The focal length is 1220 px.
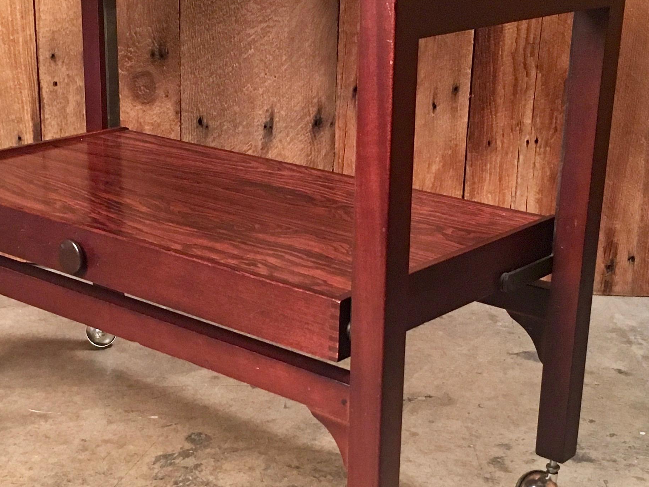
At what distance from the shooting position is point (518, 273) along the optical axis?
156 centimetres

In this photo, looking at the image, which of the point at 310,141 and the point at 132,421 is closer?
the point at 132,421

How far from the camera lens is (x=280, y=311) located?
1.37m

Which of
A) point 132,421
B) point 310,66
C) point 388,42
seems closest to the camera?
point 388,42

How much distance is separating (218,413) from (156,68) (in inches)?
33.5

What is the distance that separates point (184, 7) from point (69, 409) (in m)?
0.90

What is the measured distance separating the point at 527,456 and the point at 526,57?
2.88 ft

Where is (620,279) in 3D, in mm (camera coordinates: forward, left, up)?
(2548, -608, -76)

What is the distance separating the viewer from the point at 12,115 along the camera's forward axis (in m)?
2.58

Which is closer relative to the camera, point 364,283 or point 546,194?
point 364,283

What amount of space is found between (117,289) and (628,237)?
129 cm

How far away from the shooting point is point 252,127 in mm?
2519

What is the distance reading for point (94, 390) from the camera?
204 centimetres

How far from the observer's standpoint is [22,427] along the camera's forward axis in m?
1.91

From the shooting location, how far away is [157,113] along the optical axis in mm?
2551

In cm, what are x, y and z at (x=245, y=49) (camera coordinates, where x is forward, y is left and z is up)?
(247, 16, 39)

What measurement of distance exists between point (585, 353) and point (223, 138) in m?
1.08

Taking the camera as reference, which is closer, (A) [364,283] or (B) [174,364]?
(A) [364,283]

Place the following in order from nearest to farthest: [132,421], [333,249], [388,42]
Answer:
[388,42] → [333,249] → [132,421]

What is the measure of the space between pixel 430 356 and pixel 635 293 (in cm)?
56

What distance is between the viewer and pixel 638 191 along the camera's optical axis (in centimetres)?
248

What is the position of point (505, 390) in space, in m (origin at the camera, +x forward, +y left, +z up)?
(2.10, -0.31, -0.25)

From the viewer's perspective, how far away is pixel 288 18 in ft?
8.03
